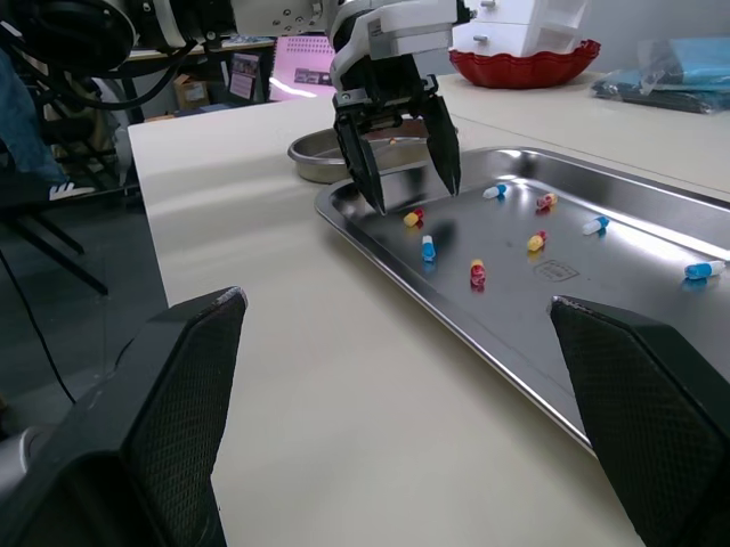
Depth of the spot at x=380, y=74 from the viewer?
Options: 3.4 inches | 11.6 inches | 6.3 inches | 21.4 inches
11.6 inches
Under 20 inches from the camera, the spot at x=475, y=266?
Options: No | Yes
Yes
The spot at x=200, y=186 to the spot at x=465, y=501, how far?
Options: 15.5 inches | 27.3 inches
15.5 inches
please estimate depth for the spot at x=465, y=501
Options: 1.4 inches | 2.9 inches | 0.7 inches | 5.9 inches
5.9 inches
